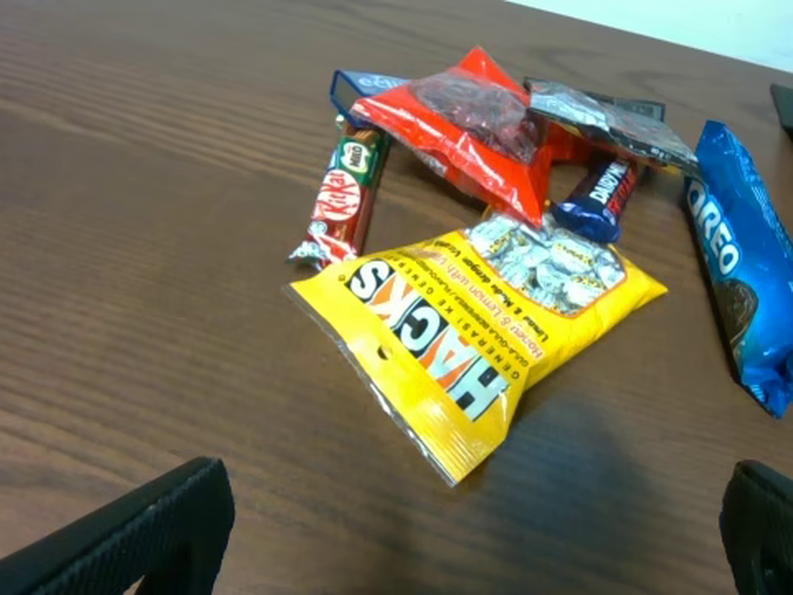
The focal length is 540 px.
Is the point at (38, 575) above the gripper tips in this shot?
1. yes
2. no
2
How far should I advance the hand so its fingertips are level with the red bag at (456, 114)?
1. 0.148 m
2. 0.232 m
2
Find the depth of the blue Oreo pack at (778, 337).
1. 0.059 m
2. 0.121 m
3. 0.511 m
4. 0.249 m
4
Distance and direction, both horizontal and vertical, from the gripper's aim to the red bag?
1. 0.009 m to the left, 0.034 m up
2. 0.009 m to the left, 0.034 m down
1
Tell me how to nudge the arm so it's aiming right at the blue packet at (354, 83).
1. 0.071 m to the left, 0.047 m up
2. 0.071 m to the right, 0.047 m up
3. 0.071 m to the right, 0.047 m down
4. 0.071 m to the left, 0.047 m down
1
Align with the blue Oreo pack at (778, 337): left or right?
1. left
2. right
2
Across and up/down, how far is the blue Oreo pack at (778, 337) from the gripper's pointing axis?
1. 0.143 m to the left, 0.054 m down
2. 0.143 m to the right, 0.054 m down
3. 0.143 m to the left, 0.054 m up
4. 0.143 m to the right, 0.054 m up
2
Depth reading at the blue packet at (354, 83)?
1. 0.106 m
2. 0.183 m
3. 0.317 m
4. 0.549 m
3
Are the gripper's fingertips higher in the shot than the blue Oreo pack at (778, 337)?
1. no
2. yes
1
